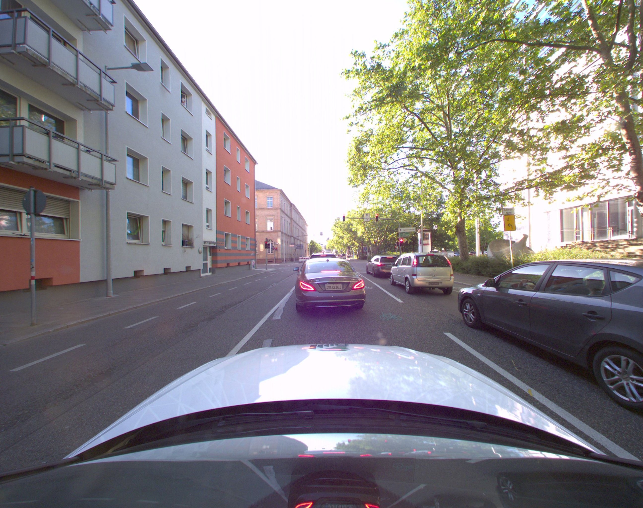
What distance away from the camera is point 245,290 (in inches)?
431

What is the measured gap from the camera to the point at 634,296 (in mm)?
2392

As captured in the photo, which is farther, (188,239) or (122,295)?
(188,239)

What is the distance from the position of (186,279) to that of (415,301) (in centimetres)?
1328

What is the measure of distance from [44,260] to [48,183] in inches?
90.6

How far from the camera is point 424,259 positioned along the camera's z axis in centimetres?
908

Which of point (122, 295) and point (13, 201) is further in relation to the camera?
point (122, 295)

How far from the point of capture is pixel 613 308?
99.0 inches

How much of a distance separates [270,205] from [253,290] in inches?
1422

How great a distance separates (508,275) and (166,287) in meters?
13.2

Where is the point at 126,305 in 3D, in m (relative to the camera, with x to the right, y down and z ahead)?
(-6.47, 1.70, 7.80)

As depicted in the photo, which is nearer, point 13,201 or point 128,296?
point 13,201

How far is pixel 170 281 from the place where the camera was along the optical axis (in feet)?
43.1

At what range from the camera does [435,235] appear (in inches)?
1932

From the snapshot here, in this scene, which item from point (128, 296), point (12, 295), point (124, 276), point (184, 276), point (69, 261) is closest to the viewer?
point (12, 295)

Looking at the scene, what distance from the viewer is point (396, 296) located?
8.56m

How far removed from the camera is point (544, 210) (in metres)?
24.2

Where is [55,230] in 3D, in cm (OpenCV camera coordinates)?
(-901, -72, 800)

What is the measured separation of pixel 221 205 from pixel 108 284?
444 inches

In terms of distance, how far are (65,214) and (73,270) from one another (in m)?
1.91

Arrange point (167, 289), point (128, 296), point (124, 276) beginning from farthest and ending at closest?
point (167, 289)
point (124, 276)
point (128, 296)

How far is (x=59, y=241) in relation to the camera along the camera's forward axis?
760cm

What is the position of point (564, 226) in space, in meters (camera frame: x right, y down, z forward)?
(22.38, -2.39, 22.54)
